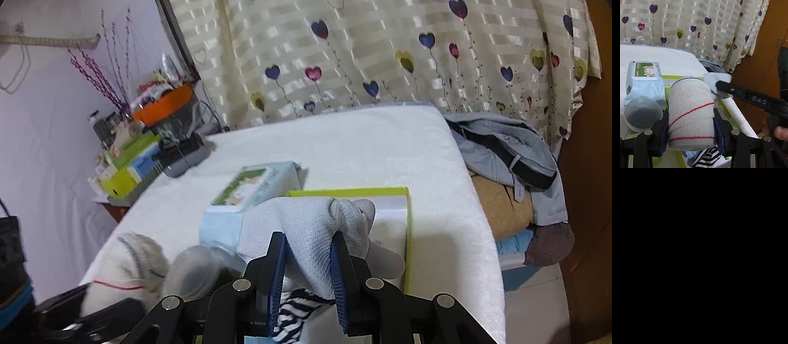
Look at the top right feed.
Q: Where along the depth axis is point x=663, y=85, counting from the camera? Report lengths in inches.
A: 9.2 inches
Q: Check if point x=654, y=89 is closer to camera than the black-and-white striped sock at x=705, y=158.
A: no
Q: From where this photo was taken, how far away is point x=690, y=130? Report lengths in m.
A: 0.078 metres
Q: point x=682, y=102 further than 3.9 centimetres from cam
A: yes
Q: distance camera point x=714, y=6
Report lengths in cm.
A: 69.9 centimetres
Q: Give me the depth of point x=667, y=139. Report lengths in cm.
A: 8.3 centimetres
